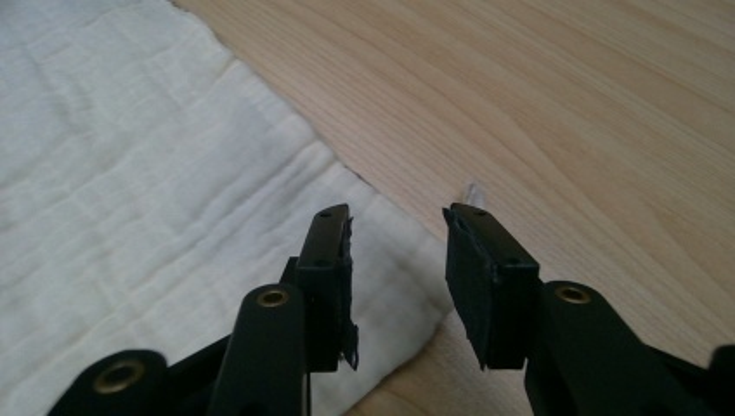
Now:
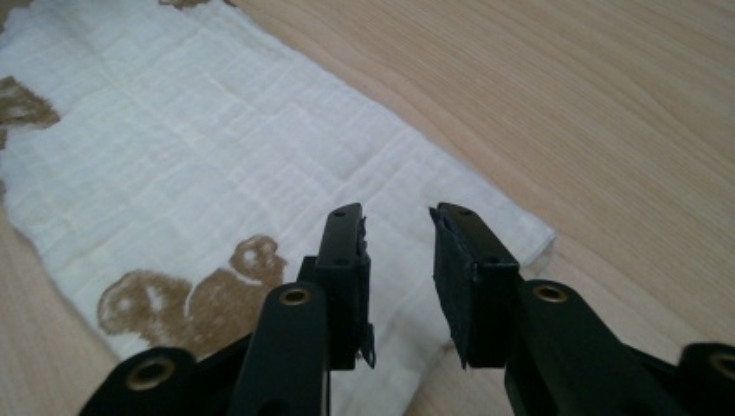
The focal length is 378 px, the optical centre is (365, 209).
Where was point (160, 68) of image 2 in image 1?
out of view
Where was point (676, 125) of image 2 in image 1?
[567, 188]
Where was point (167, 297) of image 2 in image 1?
out of view
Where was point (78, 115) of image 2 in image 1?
out of view
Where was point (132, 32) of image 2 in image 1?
out of view
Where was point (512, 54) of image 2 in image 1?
[355, 95]
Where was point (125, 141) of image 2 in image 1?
out of view
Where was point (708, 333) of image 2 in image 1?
out of view
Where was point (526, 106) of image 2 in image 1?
[363, 177]
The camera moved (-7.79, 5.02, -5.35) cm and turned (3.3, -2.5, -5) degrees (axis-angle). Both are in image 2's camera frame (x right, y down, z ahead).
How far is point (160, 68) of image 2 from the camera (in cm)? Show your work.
In image 1: out of view, so can't triangulate
Depth ~ 20.6 cm
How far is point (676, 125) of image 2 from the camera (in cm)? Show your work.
In image 1: (567, 188)
Lens distortion: small
With the camera's turn undone = (567, 188) rotated by (-3.3, 2.5, 5) degrees = (589, 228)
Parallax in y = 228 - 125 = 103 px
Pixels from centre = 228 - 209 = 19 px
Depth = (focal length * move down - pixels from centre * move ahead) / parallax = (378 * 5.02 - 19 * (-5.35)) / 103 = (1897.56 - (-101.65)) / 103 = 1999.21 / 103 = 19.4 cm
